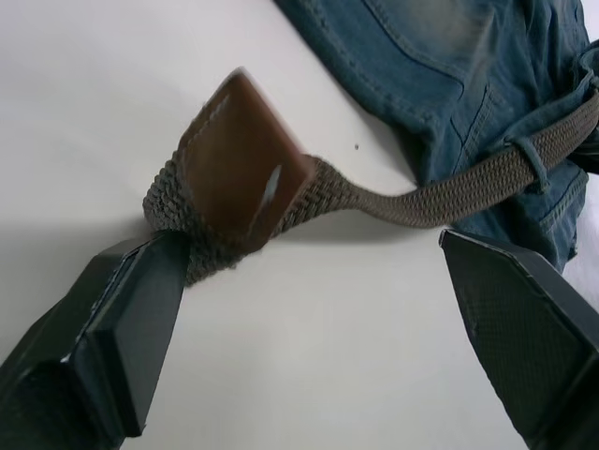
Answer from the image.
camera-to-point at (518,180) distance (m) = 0.226
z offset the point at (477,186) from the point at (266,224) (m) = 0.128
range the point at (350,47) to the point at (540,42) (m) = 0.244
